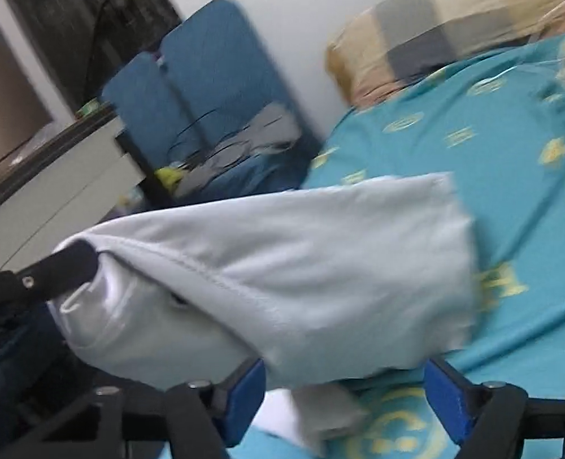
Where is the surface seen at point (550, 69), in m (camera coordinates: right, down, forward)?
(0.495, -0.322, 0.643)

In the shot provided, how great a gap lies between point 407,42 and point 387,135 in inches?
14.35

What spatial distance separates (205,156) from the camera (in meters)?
1.429

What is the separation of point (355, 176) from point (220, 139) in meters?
0.932

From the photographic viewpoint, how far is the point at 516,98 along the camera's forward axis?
1.995 ft

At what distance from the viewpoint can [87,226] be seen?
0.785 metres

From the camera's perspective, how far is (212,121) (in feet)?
4.977

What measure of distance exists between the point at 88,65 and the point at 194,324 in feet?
6.525

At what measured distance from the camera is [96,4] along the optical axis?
157.1 centimetres

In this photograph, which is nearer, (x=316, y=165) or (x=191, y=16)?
(x=316, y=165)

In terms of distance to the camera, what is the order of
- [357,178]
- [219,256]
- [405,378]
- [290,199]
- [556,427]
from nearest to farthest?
[556,427] → [219,256] → [290,199] → [405,378] → [357,178]

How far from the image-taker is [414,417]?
0.263 metres

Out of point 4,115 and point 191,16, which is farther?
point 4,115

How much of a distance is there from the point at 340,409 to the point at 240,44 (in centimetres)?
135.3

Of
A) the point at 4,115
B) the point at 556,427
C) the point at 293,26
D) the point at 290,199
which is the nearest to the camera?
the point at 556,427

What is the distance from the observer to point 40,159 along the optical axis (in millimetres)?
704

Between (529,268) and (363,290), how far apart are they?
0.181 meters

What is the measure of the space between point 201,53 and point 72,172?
2.738ft

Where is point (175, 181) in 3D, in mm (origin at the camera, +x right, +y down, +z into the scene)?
(-350, -158, 1334)

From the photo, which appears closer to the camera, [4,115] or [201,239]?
[201,239]

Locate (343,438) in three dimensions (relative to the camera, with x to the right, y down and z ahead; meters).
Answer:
(0.042, 0.155, 0.282)

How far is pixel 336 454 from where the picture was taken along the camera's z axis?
0.273 meters

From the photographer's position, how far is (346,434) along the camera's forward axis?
0.927 ft
